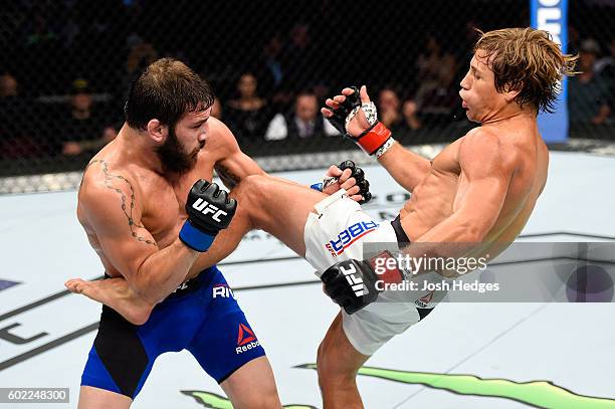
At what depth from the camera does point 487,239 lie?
2.40m

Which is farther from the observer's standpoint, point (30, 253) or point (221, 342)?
point (30, 253)

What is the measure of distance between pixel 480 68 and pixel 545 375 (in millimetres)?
1284

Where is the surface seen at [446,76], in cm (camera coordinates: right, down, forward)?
(118, -108, 731)

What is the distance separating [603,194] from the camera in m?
5.46

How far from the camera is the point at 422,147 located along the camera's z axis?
22.4ft

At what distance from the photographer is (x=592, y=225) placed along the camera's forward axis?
15.8 feet

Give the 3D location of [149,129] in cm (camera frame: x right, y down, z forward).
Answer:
(-42, -20, 229)

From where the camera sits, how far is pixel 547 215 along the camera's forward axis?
505cm

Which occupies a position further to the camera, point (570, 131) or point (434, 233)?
point (570, 131)

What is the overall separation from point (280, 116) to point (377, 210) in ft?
6.44

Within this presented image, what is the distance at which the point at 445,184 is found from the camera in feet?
8.14

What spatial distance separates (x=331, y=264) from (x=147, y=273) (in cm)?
52

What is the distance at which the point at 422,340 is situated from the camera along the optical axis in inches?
137

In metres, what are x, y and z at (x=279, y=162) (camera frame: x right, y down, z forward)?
(-0.21, -0.32, 6.59)

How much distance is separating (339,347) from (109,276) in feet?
2.33

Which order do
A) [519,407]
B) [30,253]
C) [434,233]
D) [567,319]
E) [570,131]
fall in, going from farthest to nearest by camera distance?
[570,131] > [30,253] > [567,319] > [519,407] > [434,233]

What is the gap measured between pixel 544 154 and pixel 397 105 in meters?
4.74

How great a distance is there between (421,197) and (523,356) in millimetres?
1056

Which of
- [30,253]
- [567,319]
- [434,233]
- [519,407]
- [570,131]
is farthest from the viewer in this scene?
[570,131]

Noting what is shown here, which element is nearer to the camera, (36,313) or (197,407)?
(197,407)

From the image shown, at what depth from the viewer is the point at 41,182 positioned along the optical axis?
627 cm

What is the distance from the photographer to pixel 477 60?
2393 mm
